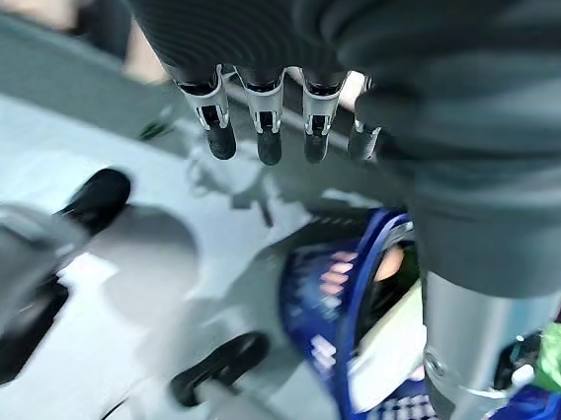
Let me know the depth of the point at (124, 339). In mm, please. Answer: 592 millimeters
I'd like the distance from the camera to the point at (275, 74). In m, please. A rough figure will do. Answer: 0.14 meters
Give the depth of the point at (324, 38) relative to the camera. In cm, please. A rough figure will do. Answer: 6 centimeters
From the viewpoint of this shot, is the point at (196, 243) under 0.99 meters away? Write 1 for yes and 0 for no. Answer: 1
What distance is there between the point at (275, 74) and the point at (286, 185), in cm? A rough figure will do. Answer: 55 centimeters
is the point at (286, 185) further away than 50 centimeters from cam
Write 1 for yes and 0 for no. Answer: 1
